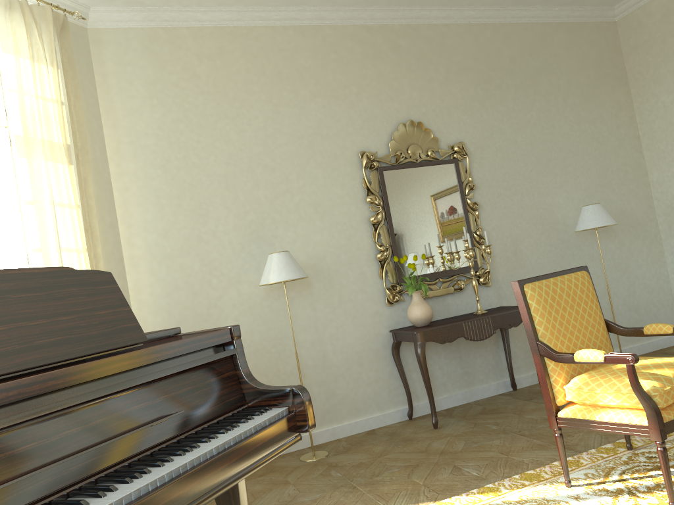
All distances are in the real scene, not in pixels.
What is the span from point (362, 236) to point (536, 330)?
7.24ft

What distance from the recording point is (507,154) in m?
5.62

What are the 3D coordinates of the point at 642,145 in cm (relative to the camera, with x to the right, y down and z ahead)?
(325, -114, 621)

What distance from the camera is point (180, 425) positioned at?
70.8 inches

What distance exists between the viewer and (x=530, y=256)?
5579mm

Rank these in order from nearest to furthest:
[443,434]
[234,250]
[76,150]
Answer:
[76,150] → [443,434] → [234,250]

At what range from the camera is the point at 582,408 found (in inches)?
114

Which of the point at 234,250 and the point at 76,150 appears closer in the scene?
the point at 76,150

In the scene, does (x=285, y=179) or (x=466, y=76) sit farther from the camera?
(x=466, y=76)

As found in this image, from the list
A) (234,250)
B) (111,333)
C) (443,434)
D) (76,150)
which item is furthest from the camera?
(234,250)

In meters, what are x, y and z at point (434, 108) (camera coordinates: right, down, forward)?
(0.90, -1.34, 5.40)

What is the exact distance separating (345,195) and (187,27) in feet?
6.12

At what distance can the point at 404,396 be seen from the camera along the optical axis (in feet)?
16.4

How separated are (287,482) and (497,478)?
4.56ft

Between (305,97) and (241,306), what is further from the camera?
(305,97)

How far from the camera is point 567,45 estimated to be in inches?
237

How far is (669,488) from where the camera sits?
255 cm

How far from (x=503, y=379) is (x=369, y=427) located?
1379 mm

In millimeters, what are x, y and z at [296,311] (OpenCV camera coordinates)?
(-330, 480, 4753)

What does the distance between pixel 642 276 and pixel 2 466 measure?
6.12 meters

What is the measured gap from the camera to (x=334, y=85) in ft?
16.7

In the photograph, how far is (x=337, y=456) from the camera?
425 centimetres

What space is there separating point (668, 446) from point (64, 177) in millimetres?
3986
